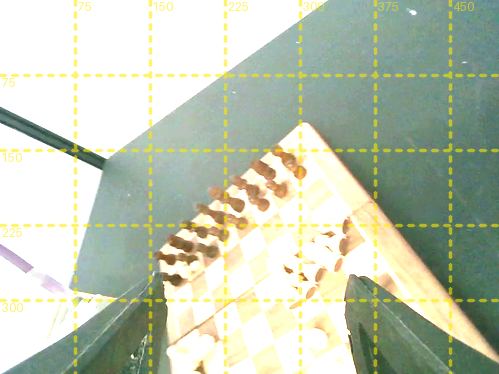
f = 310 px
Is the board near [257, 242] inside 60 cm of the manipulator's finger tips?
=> Yes.
